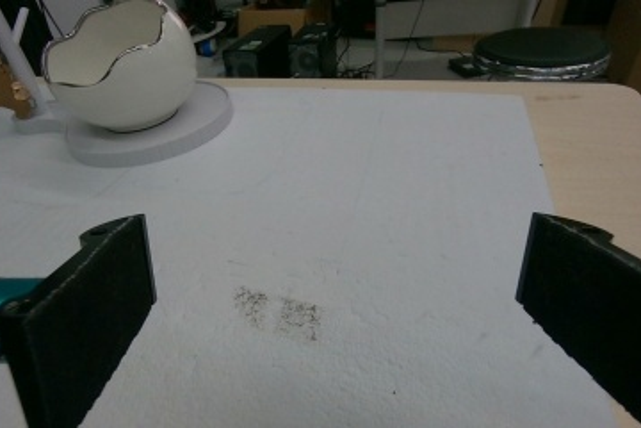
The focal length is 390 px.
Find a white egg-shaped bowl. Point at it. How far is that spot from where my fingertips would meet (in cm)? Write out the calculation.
Where the fingertips would meet: at (324, 236), depth ≈ 11.2 cm
White egg-shaped bowl: at (120, 66), depth ≈ 30.3 cm
Forward = object depth - fingertip depth = 30.3 - 11.2 = 19.1 cm
Right of the fingertips ≈ -14.5 cm
Down from the fingertips ≈ -12.2 cm
Distance = √(forward² + right² + down²) = √(19.1² + (-14.5)² + (-12.2)²) = 26.9 cm
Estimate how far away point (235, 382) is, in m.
0.176
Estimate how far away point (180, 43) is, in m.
0.338
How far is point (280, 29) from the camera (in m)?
1.790
